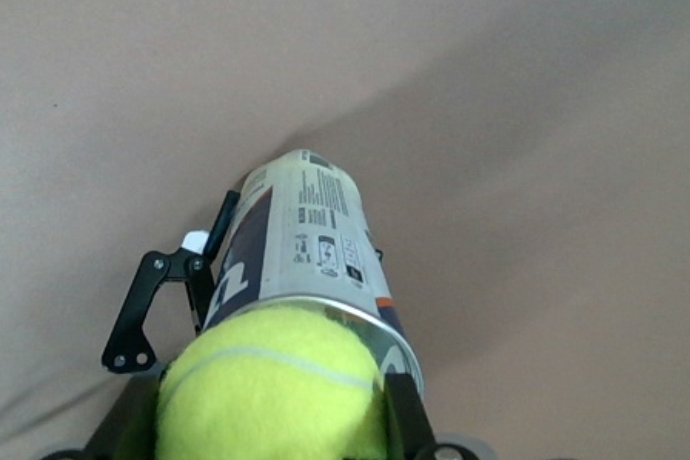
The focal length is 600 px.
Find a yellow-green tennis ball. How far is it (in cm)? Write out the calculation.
Pixel: (270, 426)
Endpoints: (157, 427), (384, 427)
Apparent size = 384 - 157 = 227 px
Actual size ≈ 5.3 cm
Distance from the camera = focal length × actual size / apparent size = 600 × 5.3 / 227 = 14.0 cm
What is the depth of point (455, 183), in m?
0.385
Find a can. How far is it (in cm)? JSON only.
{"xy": [301, 248], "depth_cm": 21.1}
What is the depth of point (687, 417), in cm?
44.4
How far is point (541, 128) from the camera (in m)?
0.376
